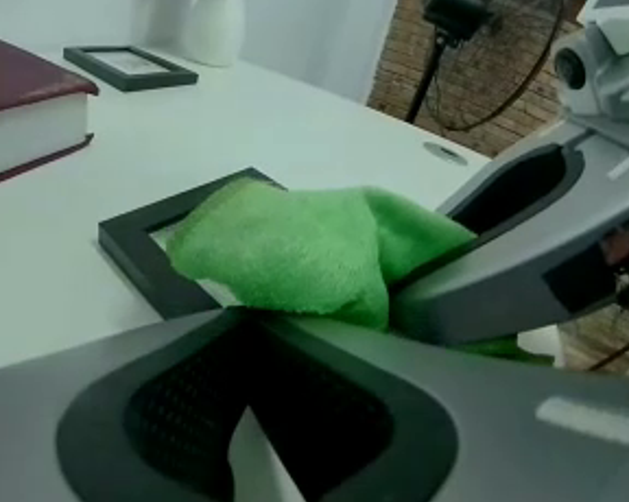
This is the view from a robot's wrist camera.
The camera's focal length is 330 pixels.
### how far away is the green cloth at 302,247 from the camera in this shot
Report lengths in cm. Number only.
9.0

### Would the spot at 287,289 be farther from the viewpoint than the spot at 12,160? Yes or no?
no

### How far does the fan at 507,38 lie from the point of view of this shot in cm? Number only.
127.0

